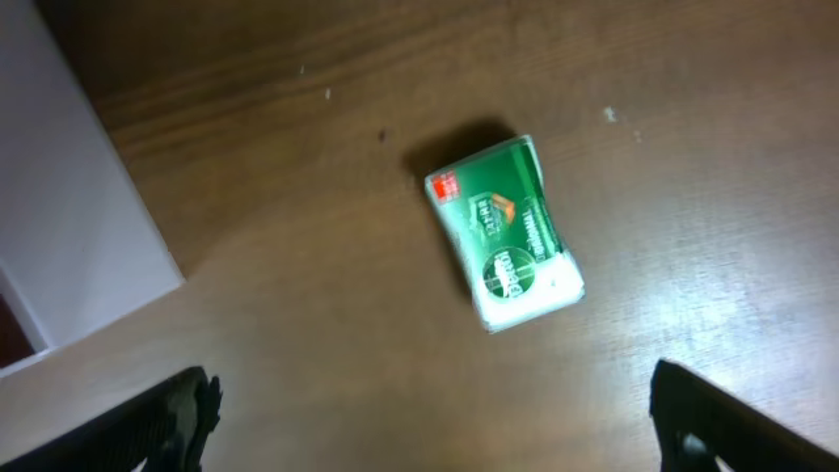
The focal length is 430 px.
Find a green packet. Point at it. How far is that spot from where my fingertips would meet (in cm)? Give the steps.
Where the fingertips would meet: at (414, 391), depth ≈ 9.5 cm
Green packet: at (485, 192), depth ≈ 20.8 cm
Forward = object depth − fingertip depth = 20.8 − 9.5 = 11.3 cm
Right of the fingertips ≈ 3.4 cm
Down from the fingertips ≈ -5.6 cm
Straight-line distance = √(forward² + right² + down²) = √(11.3² + 3.4² + (-5.6)²) = 13.1 cm
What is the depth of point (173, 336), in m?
0.271
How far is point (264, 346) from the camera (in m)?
0.268
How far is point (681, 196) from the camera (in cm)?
23.0
